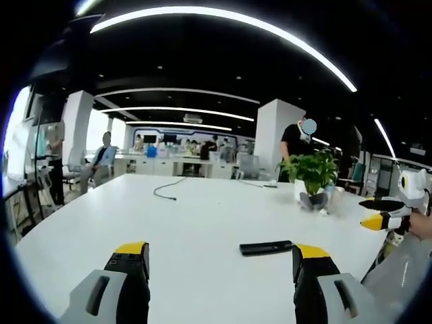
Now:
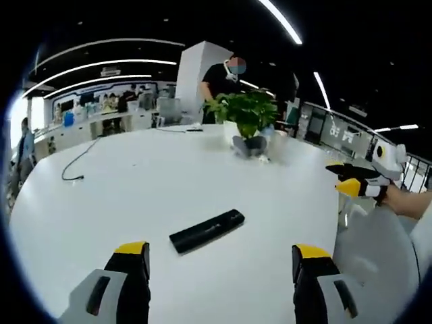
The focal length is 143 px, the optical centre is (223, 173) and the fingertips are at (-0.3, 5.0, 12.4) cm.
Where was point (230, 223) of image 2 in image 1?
[284, 247]
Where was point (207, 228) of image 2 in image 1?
[266, 246]
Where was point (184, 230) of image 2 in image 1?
[250, 244]
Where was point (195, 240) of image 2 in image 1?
[256, 251]
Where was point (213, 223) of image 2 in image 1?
[271, 244]
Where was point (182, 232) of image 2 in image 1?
[249, 244]
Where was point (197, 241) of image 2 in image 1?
[258, 252]
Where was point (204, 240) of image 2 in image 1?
[263, 252]
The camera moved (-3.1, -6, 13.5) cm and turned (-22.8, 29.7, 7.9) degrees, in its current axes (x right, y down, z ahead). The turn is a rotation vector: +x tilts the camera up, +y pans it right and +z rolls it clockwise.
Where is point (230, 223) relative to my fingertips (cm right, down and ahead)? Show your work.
In image 1: (284, 247)
Lens distortion: too large to triangulate
Estimated depth ≈ 26.1 cm
Right of the camera ≈ 1.3 cm
Down from the camera ≈ 9.7 cm
From the fingertips = (right, down, depth) − fingertips = (1.3, 9.7, 26.1) − (-0.3, 5.0, 12.4) = (1.6, 4.7, 13.7) cm
Between the fingers? no
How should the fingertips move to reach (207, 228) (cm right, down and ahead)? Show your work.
In image 1: (266, 246)
Lens distortion: too large to triangulate
Estimated depth ≈ 24.3 cm
Right of the camera ≈ -2.9 cm
Down from the camera ≈ 10.0 cm
From the fingertips = (right, down, depth) − fingertips = (-2.9, 10.0, 24.3) − (-0.3, 5.0, 12.4) = (-2.6, 5.0, 11.9) cm
Between the fingers? no
